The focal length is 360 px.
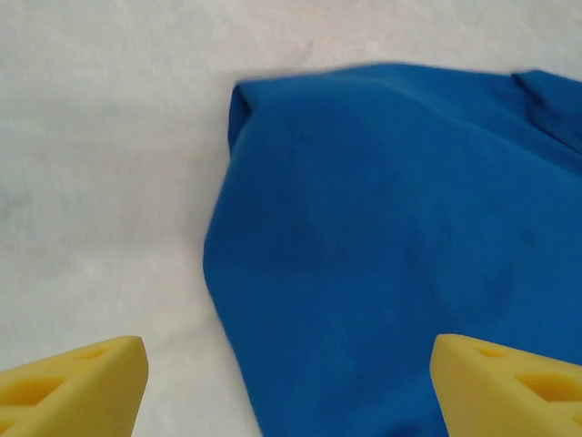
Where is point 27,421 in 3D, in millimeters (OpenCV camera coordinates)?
(-41, 32, 56)

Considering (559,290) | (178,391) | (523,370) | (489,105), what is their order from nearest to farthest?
(523,370), (178,391), (559,290), (489,105)

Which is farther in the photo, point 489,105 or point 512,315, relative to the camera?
point 489,105

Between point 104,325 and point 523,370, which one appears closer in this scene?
point 523,370

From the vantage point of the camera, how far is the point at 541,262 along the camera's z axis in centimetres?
24.2

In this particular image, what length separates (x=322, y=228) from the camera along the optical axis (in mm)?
227

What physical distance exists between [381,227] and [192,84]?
0.173 meters

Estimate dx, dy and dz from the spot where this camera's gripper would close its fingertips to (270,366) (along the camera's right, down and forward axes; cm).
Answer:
(-1.0, 5.2, 11.9)

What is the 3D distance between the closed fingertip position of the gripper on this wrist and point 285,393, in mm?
133

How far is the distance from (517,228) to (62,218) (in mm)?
304

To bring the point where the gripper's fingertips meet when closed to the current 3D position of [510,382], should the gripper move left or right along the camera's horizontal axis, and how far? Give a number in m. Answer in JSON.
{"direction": "right", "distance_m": 0.041}

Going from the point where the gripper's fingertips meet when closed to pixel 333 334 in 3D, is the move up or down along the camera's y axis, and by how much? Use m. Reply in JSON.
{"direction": "down", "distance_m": 0.034}

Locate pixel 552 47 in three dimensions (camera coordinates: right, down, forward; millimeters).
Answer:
(257, -165, 341)

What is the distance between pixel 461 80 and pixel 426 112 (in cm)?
8.6

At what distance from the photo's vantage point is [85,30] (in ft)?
0.871

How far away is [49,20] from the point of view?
0.263m

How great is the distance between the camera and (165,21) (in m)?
0.279

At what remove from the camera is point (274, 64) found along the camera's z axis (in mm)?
284

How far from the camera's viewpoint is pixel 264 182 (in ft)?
0.746

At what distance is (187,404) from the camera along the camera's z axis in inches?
8.10

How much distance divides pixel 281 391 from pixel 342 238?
0.099m

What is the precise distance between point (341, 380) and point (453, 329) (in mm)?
77

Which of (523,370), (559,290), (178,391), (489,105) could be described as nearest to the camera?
(523,370)

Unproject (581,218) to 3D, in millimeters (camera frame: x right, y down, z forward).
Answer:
(212, -1, 253)

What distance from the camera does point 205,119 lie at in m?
0.260

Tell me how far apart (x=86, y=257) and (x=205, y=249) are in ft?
0.238
